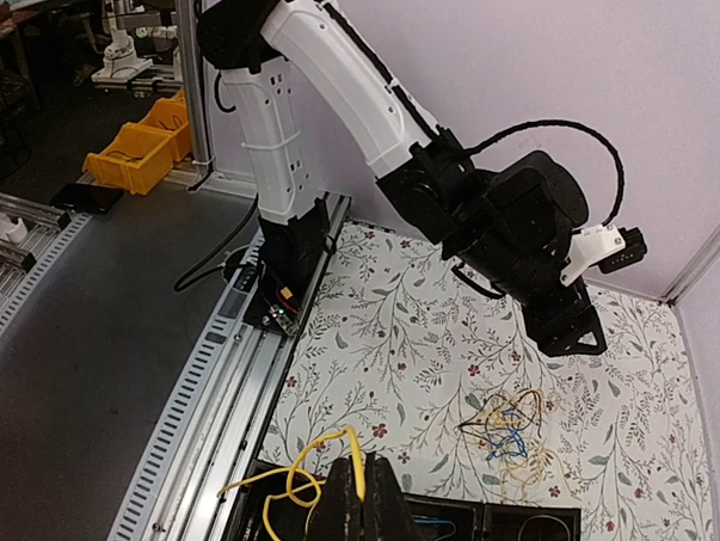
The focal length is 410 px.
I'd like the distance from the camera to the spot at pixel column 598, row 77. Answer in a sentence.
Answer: The spot at pixel column 598, row 77 lies at roughly 48.1 cm from the camera.
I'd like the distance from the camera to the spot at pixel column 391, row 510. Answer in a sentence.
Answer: The spot at pixel column 391, row 510 lies at roughly 6.9 cm from the camera.
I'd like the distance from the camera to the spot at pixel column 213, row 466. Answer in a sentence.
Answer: The spot at pixel column 213, row 466 lies at roughly 42.1 cm from the camera.
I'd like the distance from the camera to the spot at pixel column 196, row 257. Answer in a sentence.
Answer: The spot at pixel column 196, row 257 lies at roughly 62.2 cm from the camera.
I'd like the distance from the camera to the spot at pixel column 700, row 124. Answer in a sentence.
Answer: The spot at pixel column 700, row 124 lies at roughly 46.5 cm from the camera.
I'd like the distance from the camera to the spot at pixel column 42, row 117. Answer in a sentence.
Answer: The spot at pixel column 42, row 117 lies at roughly 235.6 cm from the camera.
